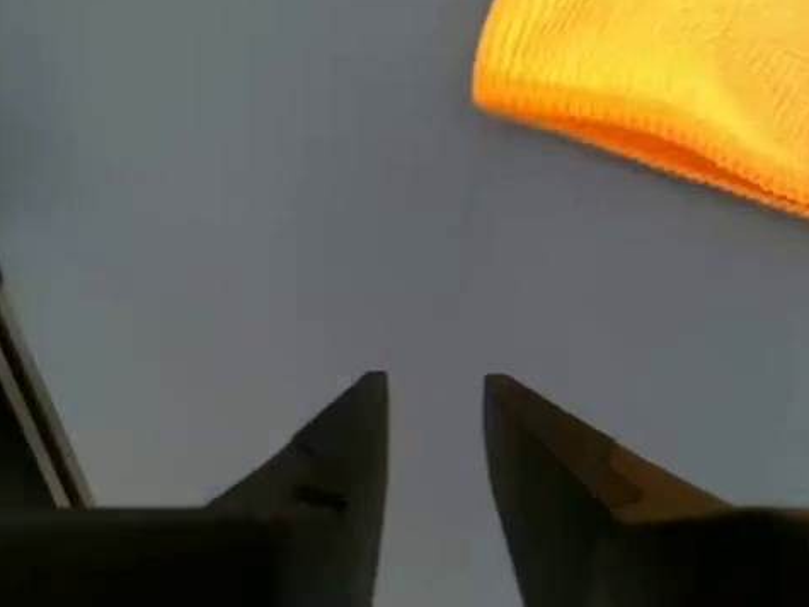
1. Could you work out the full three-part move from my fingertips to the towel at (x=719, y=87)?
0.067 meters right, then 0.058 meters up, then 0.038 meters forward
